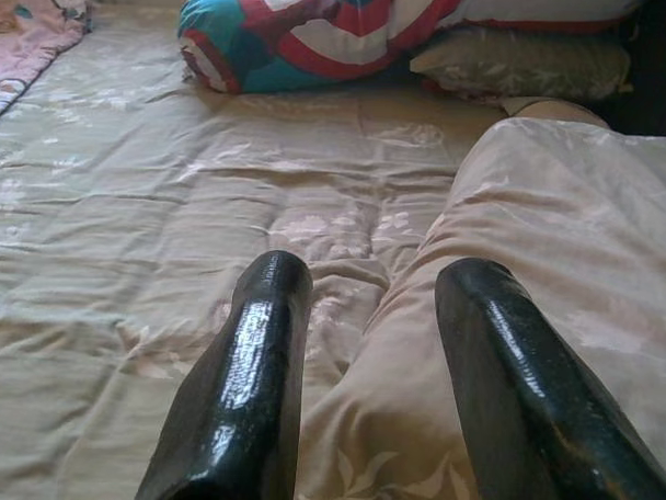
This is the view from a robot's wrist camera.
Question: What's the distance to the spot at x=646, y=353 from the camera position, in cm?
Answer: Estimated at 31.3 centimeters.

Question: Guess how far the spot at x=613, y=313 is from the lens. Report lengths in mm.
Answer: Its depth is about 346 millimeters.

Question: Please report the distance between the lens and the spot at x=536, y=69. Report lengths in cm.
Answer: Somewhere near 84.0 centimeters.

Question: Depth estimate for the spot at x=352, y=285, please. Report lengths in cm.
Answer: 53.2 centimeters, roughly.

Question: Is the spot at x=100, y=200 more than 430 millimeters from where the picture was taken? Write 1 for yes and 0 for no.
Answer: 1

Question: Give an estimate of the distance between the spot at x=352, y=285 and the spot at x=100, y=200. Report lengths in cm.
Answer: approx 39.3 centimeters

